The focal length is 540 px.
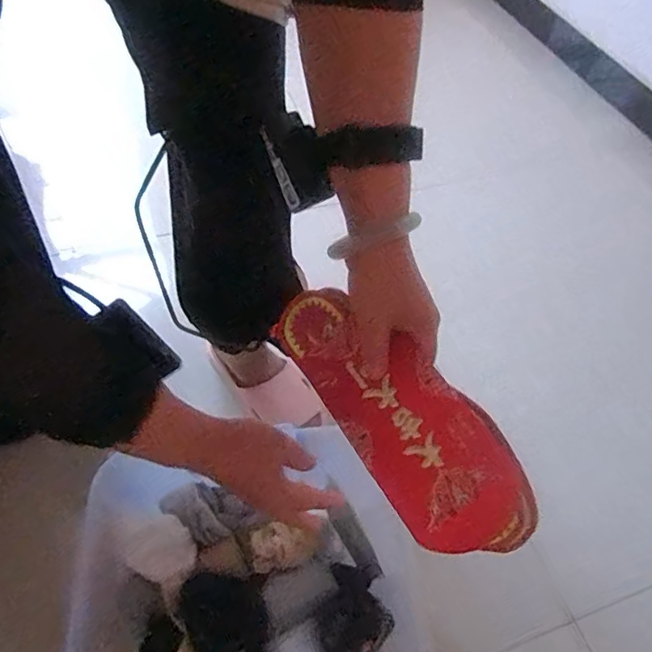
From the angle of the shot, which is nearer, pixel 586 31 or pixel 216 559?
pixel 216 559

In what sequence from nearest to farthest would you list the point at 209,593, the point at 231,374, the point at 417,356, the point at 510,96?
the point at 417,356 < the point at 209,593 < the point at 231,374 < the point at 510,96

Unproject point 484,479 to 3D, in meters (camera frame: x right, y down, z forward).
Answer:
(0.106, 0.102, 0.363)

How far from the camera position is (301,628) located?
1.650 ft

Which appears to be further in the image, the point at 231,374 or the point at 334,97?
the point at 231,374

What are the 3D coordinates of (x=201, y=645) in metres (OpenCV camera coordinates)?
(-0.110, 0.282, 0.482)

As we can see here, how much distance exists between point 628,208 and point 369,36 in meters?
1.196

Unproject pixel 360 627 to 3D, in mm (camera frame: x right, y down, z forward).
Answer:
(32, 279, 504)

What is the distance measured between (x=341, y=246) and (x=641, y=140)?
3.989 ft

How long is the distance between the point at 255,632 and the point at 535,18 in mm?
1695

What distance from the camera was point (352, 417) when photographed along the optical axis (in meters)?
0.419

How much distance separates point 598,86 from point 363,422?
1383 mm

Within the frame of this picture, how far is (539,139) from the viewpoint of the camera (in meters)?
1.463

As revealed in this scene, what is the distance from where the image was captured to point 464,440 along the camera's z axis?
376 mm

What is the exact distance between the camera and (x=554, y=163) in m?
1.432

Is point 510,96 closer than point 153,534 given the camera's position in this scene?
No

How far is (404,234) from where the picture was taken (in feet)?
1.273

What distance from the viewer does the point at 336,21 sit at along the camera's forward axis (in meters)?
0.333

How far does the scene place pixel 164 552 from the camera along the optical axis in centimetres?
50.9

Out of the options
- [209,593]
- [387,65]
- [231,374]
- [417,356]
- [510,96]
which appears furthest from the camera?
[510,96]

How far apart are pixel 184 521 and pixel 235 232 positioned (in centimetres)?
32.8

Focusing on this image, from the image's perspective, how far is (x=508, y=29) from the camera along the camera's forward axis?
5.250ft

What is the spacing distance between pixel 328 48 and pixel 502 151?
1.286 metres
